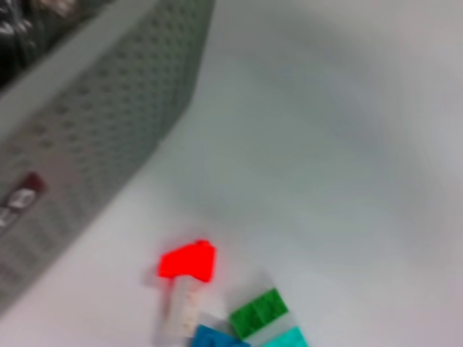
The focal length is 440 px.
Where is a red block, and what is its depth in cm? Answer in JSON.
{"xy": [188, 262], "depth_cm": 25.3}
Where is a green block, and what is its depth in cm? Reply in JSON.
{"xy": [259, 311], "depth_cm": 25.2}
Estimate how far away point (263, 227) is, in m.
0.282
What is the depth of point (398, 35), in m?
0.365
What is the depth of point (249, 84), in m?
0.323
